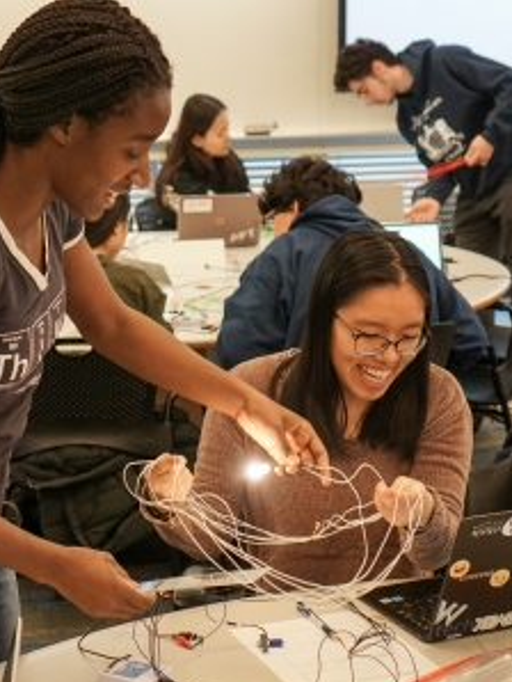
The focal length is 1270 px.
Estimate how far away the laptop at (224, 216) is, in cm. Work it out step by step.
Edge pixels: (177, 219), (261, 219)
Actual span across the line of sight ≈ 36.4 cm
Span in the image = 261 - 177 = 84 px
Distance from the camera = focal length · actual span / span in the image = 1270 · 36.4 / 84 = 550.3 cm
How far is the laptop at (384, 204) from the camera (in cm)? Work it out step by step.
Edge pixels: (360, 205), (404, 205)
Actual span across the line of sight ≈ 20.0 cm
Span in the image = 404 - 360 = 44 px
Distance from the camera = focal length · actual span / span in the image = 1270 · 20.0 / 44 = 577.3 cm
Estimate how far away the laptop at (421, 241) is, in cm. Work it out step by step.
Edge pixels: (383, 224), (442, 269)
Actual span across the line of sight ≈ 27.2 cm
Span in the image = √((442 - 383)² + (269 - 224)²) = 74 px
Distance from the camera = focal length · actual span / span in the image = 1270 · 27.2 / 74 = 466.8 cm
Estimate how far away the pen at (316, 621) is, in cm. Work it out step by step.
Edge pixels: (296, 603), (335, 637)
Actual span across the line of sight ≈ 7.9 cm
Span in the image = √((335 - 296)² + (637 - 603)²) = 52 px
Distance from the camera = focal length · actual span / span in the image = 1270 · 7.9 / 52 = 192.9 cm
